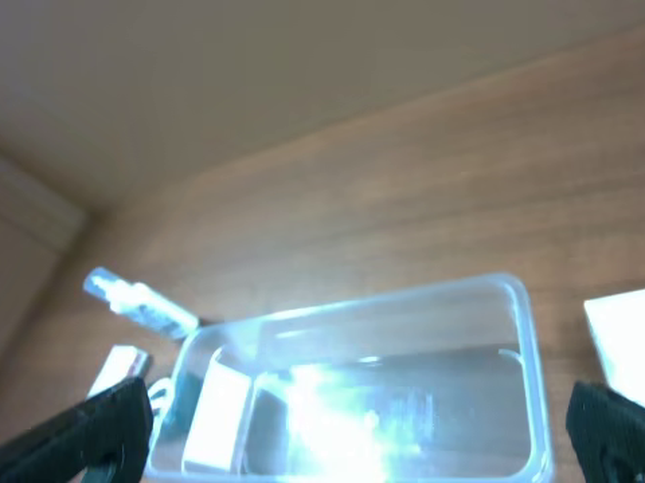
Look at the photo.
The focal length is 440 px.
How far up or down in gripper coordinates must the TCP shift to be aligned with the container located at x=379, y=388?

down: 21.1 centimetres

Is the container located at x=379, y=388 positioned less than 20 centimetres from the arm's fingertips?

no

